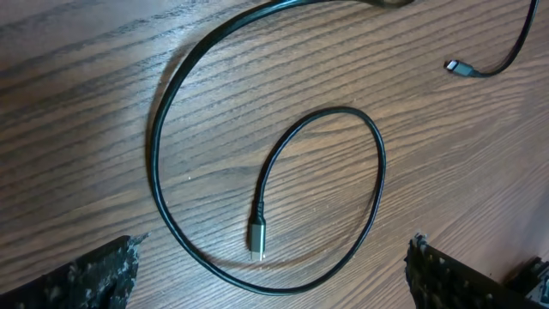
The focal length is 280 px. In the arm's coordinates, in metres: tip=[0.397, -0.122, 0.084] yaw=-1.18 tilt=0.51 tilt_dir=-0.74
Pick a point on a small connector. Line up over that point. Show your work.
Small connector: at (461, 69)
Going straight down, the gripper lands at: (207, 175)
Error right in the image: about 0.240 m
Error up in the image: about 0.073 m
Image right, in the arm's axes = (cos(yaw), sin(yaw)) = (cos(-1.18), sin(-1.18)) = (0.381, -0.925)
Image up, in the arm's axes = (-sin(yaw), cos(yaw)) = (0.925, 0.381)
Move = error right * image right + error up * image up = 0.240 * (0.381, -0.925) + 0.073 * (0.925, 0.381) = (0.159, -0.194) m
Goal = tip + move = (0.397, -0.122) + (0.159, -0.194) = (0.556, -0.316) m
Length of the move = sqrt(0.159^2 + (-0.194)^2) = 0.251 m
Lined up already (within 0.02 m)? 0.251 >= 0.02, so no
